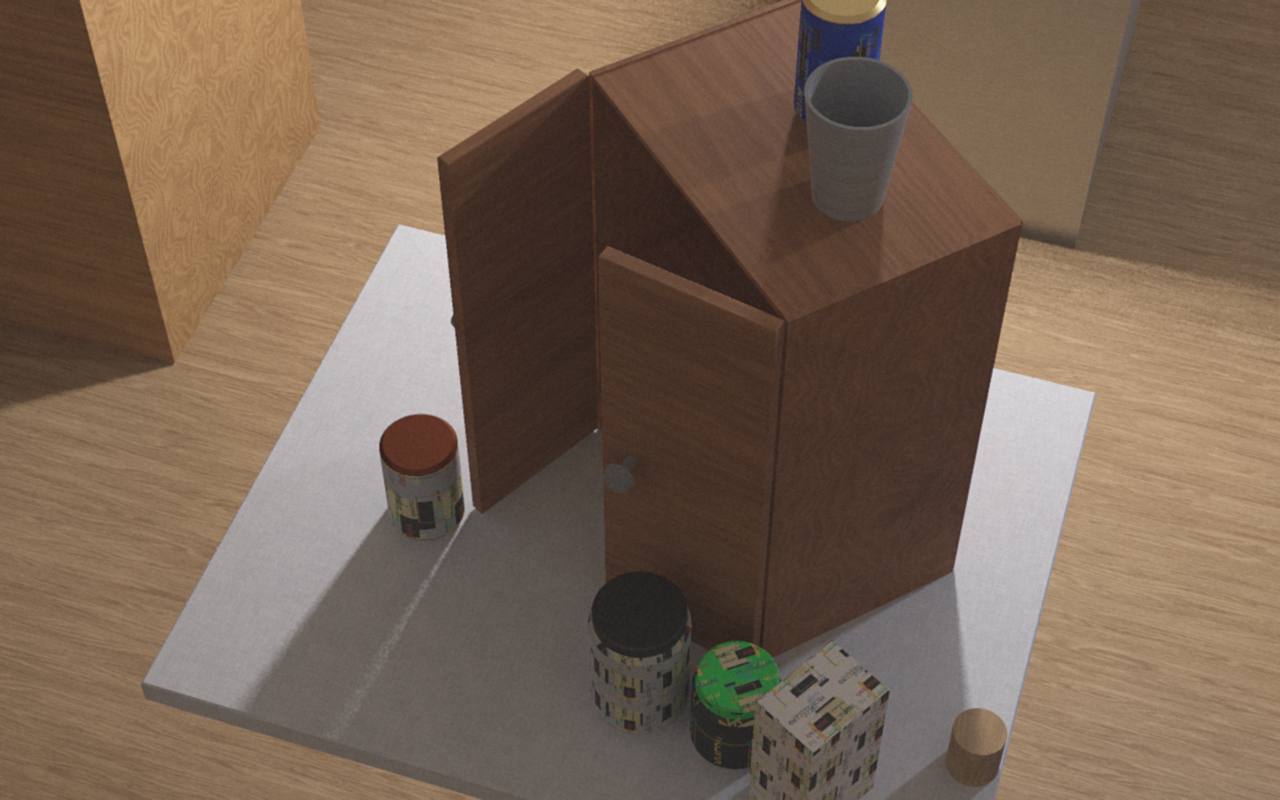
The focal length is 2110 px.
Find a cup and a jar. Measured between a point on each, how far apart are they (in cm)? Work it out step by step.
Cup: pixel (849, 151), depth ≈ 157.8 cm
Jar: pixel (639, 652), depth ≈ 179.2 cm
Gap across the image ≈ 43.0 cm
Depth gap = 179.2 − 157.8 = 21.4 cm
Distance = √(gap across the image² + depth gap²) = √(43.0² + 21.4²) = 48.0 cm
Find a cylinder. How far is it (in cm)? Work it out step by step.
Pixel: (976, 747)
Edges: (966, 785), (985, 709)
Size in pixels = √((985 − 966)² + (785 − 709)²) = 78 px
Real size ≈ 7.0 cm
Distance = focal length × real size ÷ size in pixels = 2110 × 7.0 ÷ 78 = 189.4 cm
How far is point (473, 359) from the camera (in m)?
1.879
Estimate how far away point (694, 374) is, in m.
1.664
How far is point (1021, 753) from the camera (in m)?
2.596
